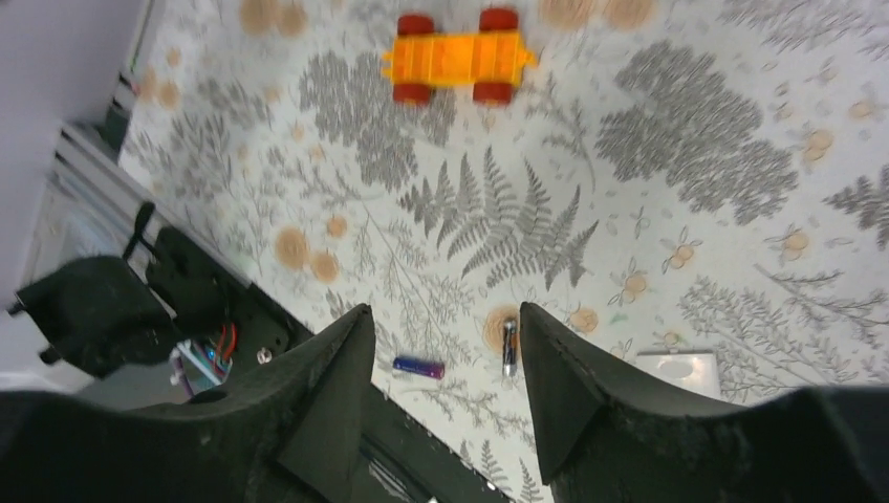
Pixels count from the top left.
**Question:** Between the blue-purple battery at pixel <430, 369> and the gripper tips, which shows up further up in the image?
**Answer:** the gripper tips

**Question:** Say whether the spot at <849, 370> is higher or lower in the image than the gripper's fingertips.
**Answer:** lower

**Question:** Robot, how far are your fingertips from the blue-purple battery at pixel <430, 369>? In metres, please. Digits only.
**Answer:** 0.237

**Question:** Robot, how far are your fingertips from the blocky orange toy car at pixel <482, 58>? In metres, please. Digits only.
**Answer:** 0.225

